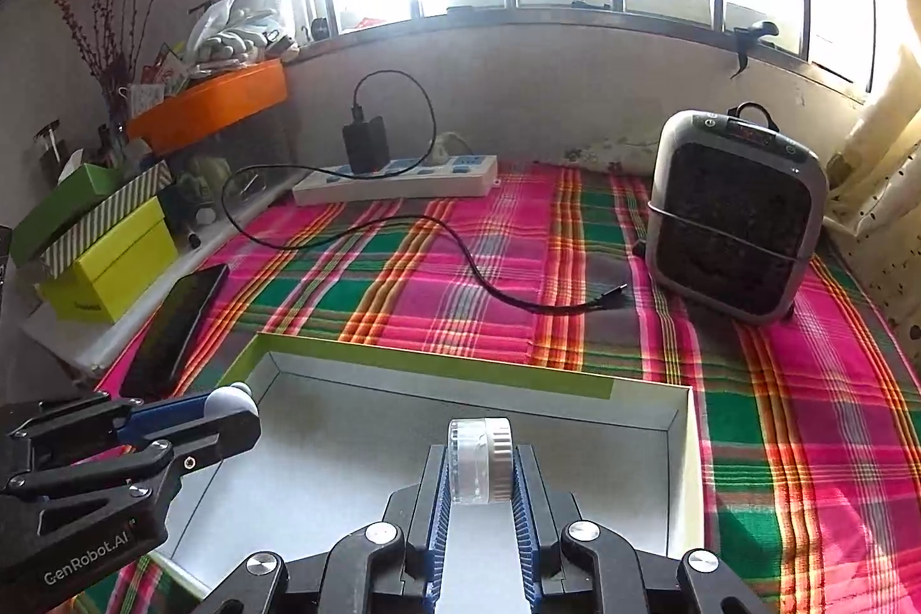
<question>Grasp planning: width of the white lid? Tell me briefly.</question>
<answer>roughly 0.019 meters</answer>
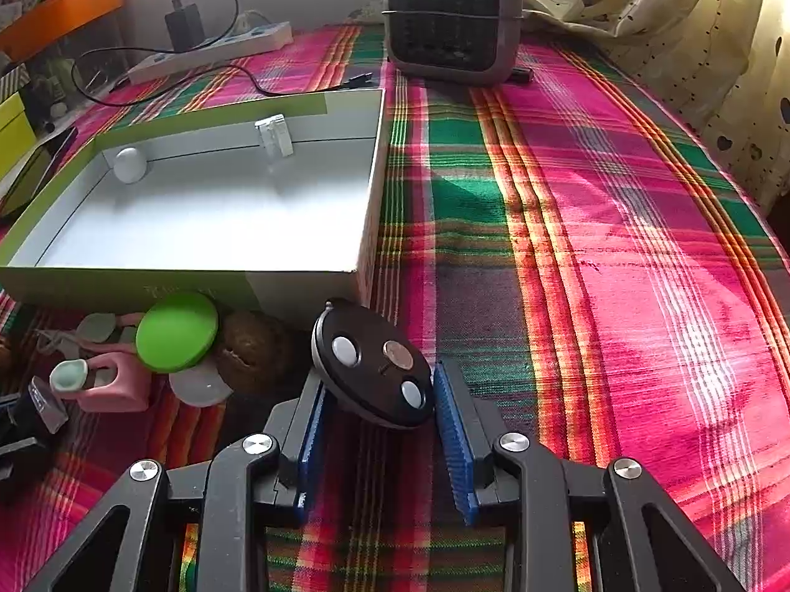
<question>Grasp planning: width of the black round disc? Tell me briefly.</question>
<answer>roughly 0.043 meters</answer>
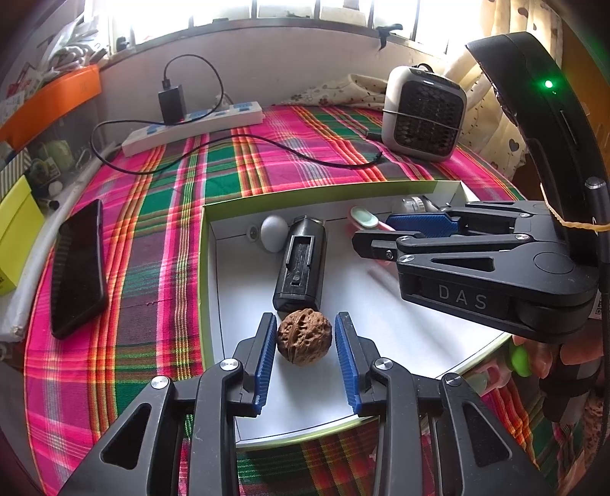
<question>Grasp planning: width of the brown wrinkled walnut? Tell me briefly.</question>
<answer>roughly 0.028 meters</answer>
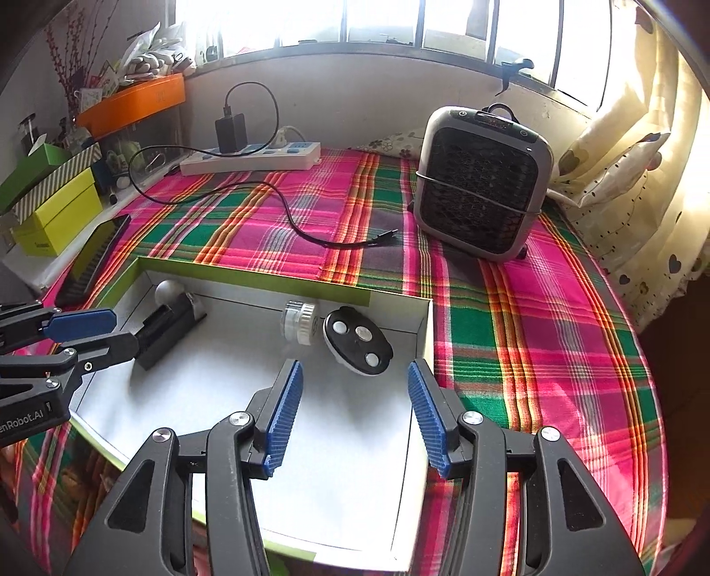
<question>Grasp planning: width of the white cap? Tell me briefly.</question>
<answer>roughly 0.022 meters</answer>
